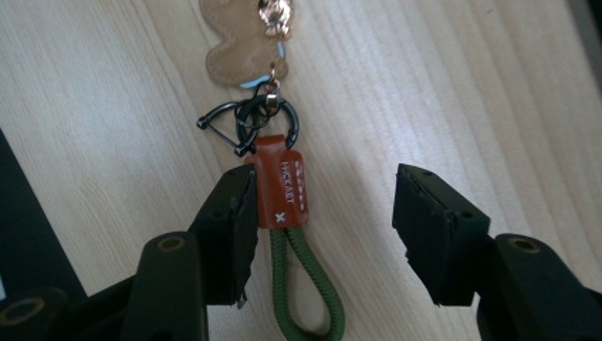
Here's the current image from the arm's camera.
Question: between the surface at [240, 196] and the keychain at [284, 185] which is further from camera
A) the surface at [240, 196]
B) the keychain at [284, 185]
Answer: B) the keychain at [284, 185]

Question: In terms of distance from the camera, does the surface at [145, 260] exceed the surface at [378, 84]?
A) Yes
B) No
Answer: B) No

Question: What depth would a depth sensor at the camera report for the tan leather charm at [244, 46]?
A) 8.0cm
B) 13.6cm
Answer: B) 13.6cm

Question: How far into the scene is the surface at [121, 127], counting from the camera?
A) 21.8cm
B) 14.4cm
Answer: B) 14.4cm

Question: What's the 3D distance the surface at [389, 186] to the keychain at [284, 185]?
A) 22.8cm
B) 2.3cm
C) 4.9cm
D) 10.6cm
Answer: C) 4.9cm

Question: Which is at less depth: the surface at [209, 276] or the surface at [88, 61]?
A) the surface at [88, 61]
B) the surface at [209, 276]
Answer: B) the surface at [209, 276]

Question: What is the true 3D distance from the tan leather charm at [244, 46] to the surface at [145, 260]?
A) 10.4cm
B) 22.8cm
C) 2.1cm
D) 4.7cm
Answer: A) 10.4cm

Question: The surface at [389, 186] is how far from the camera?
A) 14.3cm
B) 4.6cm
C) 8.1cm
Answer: A) 14.3cm

